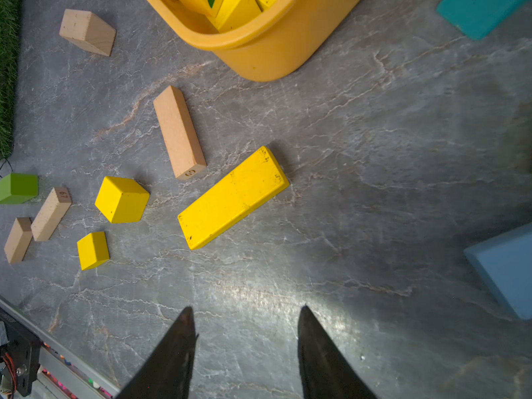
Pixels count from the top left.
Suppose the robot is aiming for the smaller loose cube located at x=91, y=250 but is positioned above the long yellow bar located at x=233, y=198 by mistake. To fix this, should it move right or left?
left
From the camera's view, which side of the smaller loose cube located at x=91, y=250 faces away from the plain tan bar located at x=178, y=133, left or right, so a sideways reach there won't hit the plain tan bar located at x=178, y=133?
left
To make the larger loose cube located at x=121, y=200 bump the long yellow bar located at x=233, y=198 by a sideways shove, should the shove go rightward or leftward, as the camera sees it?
rightward
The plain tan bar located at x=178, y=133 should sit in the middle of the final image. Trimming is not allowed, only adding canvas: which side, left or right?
left
